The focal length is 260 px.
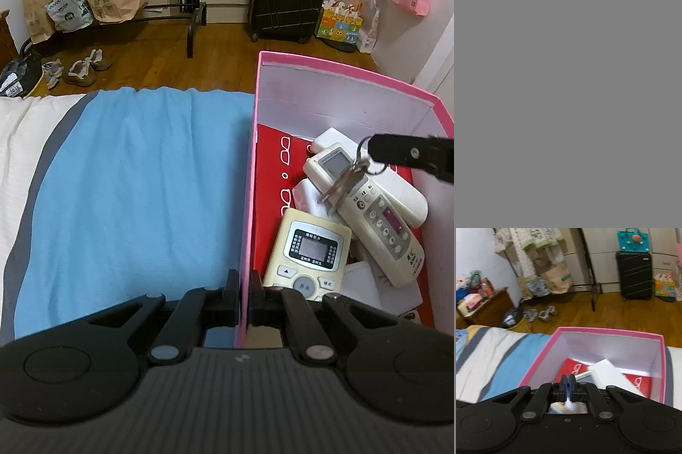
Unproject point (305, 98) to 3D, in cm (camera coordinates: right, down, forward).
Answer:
(7.8, -12.8, 23.3)

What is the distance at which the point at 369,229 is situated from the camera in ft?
0.620

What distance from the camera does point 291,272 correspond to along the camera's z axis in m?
0.173

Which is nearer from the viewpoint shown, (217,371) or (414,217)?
(217,371)

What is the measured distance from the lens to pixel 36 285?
0.211 meters

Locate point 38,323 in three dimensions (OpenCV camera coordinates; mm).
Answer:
(-185, 96, 197)

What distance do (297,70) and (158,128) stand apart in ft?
0.566

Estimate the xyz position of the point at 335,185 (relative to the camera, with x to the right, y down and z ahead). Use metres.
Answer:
(0.085, -0.032, 0.193)

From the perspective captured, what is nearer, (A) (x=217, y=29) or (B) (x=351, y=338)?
(B) (x=351, y=338)

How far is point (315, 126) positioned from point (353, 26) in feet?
4.826

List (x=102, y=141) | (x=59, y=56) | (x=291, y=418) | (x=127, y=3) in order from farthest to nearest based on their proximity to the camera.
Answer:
(x=59, y=56), (x=127, y=3), (x=102, y=141), (x=291, y=418)

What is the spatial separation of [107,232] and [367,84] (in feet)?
0.957

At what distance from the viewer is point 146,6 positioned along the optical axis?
0.969 metres

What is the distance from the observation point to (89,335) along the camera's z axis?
63 mm

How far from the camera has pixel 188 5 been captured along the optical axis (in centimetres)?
102.4

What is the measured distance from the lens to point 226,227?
9.62 inches

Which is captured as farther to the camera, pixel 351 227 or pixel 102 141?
pixel 102 141

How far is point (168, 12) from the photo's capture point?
1135 millimetres

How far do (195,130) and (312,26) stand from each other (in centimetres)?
127.1

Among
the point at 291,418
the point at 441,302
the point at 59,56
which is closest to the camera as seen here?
the point at 291,418

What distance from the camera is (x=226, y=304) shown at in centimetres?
9.7

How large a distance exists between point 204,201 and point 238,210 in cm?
3.4

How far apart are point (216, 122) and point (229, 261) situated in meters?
0.171
